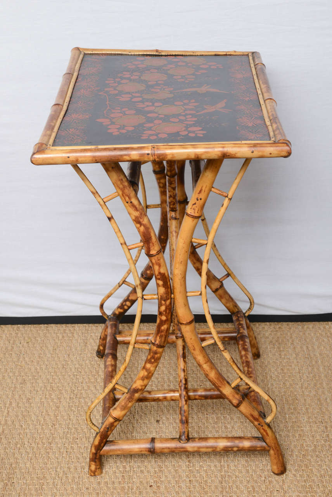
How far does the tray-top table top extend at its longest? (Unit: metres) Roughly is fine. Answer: approximately 0.4 meters
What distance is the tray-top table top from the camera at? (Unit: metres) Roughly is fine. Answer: approximately 1.3 meters
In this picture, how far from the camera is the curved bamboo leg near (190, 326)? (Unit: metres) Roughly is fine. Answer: approximately 1.4 meters
